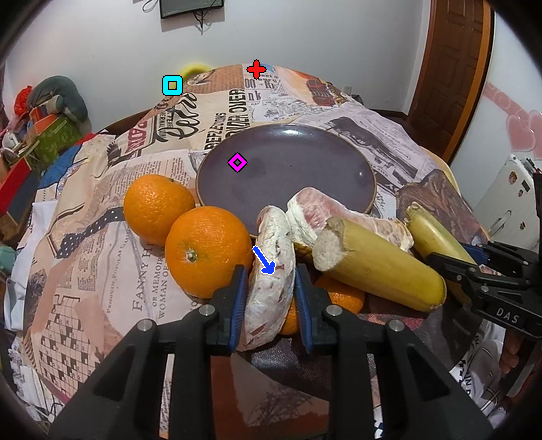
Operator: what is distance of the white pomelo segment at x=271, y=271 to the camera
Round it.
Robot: 10 cm
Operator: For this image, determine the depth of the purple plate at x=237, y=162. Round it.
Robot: 24 cm
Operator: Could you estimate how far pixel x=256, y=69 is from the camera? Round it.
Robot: 55 cm
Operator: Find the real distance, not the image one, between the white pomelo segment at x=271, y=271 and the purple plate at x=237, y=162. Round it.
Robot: 17 cm
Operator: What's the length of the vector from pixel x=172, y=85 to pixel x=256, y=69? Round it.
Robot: 96 cm
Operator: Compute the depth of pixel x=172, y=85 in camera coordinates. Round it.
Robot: 111 cm
